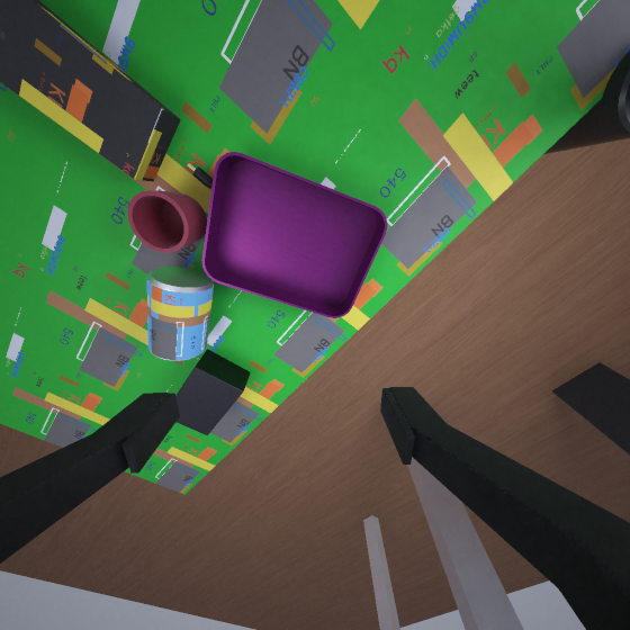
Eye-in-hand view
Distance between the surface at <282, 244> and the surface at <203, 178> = 11.6 centimeters
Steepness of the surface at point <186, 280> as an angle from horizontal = 90°
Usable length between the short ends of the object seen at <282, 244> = 19.1 centimeters
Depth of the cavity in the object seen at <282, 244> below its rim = 3.7 centimeters
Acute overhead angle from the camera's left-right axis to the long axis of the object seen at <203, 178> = 41°
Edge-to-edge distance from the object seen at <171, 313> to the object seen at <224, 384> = 2.2 centimeters
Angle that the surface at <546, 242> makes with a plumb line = 90°
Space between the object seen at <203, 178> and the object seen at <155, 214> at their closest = 2.3 centimeters
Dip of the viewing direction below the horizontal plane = 64°
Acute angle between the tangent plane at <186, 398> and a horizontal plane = 0°
